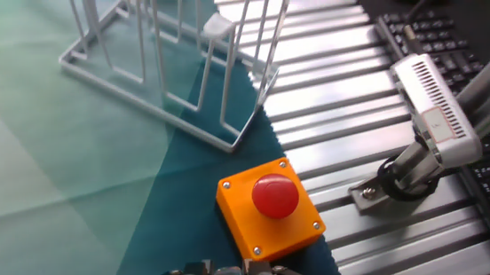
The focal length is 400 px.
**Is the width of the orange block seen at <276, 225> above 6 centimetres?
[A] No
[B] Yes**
[B]

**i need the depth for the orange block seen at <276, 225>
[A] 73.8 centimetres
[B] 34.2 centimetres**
[B]

